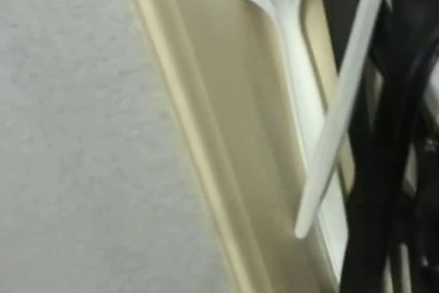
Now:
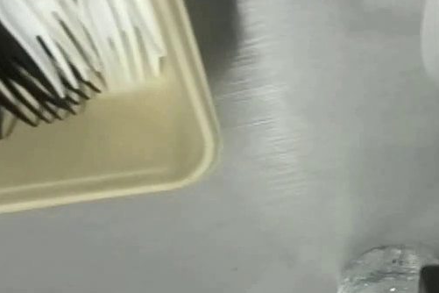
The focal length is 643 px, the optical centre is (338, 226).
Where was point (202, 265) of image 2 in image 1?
out of view
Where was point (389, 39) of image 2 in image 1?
out of view
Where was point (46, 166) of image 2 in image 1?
out of view
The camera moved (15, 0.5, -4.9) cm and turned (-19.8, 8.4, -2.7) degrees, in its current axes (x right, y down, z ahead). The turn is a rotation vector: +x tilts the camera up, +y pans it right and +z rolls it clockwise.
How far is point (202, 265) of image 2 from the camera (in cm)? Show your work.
Same point in image 1: out of view, so can't triangulate
Depth by eye ≈ 36.7 cm
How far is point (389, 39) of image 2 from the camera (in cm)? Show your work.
Same point in image 1: out of view, so can't triangulate
Depth by eye ≈ 27.6 cm
